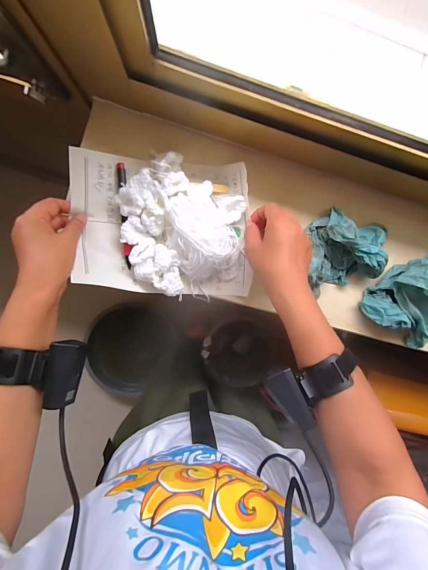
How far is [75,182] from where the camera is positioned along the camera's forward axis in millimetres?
395

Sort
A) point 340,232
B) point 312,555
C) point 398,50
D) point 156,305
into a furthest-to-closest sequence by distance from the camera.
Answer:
point 156,305 > point 398,50 > point 340,232 > point 312,555

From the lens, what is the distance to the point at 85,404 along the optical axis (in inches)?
54.25

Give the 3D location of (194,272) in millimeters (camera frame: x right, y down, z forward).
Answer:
(-24, -17, 419)

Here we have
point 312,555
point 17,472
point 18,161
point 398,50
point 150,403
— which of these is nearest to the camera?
point 312,555

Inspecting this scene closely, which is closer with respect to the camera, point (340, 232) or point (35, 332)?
point (35, 332)

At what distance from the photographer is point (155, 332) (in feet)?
4.219

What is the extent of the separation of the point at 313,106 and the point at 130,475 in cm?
43.1

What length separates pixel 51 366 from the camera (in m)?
0.328

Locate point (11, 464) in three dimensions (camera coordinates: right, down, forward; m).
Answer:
(-0.196, 0.176, 0.310)

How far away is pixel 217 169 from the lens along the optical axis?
43.0 centimetres

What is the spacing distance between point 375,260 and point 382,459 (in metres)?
0.250

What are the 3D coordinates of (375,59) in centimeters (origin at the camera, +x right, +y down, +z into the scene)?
(26.0, -36.0, 46.7)

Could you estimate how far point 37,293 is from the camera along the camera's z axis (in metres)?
0.336

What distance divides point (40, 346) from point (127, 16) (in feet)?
1.071

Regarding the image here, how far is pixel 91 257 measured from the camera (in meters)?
0.407

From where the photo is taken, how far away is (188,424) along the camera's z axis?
0.458 m

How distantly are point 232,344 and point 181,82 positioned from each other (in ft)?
3.772

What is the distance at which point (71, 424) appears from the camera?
133.8cm

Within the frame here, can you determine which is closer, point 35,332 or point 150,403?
point 35,332

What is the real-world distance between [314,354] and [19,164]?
5.301 ft

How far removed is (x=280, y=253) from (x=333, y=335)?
11.0 centimetres

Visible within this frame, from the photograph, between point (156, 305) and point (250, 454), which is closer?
point (250, 454)
